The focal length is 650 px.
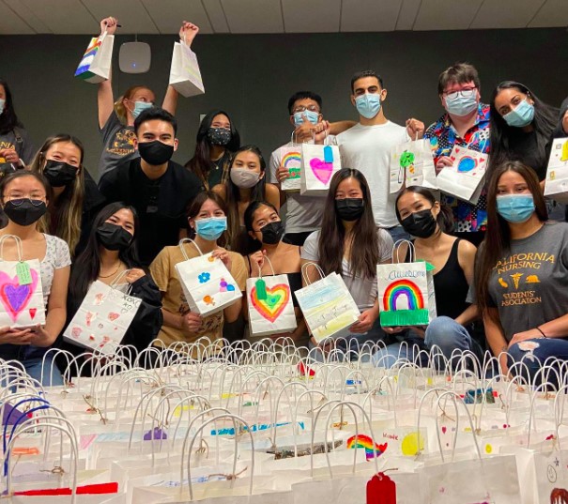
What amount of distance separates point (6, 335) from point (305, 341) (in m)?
1.70

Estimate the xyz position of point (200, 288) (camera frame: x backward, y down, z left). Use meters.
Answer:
(-3.35, 0.19, 0.43)

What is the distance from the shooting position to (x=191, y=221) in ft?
12.2

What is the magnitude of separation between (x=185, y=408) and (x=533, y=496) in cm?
112

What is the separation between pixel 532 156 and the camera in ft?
11.8

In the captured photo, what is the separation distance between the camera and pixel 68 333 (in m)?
3.03

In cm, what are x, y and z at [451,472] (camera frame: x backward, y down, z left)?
(-122, 41, -31)

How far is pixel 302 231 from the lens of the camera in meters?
4.19

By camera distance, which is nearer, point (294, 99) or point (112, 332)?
point (112, 332)

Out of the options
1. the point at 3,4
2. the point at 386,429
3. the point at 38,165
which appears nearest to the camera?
the point at 386,429

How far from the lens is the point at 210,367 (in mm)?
2557

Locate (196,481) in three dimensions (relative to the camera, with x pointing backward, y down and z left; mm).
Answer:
(-1246, 439, 167)

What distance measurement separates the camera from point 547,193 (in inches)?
124

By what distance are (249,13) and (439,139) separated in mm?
2803

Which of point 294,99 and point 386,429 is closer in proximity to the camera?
point 386,429

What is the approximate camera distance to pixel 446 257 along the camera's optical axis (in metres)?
3.44

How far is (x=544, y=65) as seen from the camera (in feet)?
21.0

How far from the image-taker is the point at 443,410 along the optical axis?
1644 millimetres

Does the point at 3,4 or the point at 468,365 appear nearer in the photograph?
the point at 468,365

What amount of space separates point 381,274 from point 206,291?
90 centimetres

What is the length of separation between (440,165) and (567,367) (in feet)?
6.28

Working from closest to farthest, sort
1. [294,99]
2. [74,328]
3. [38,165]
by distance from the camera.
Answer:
[74,328] → [38,165] → [294,99]

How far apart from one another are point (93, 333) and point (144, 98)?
1934 mm
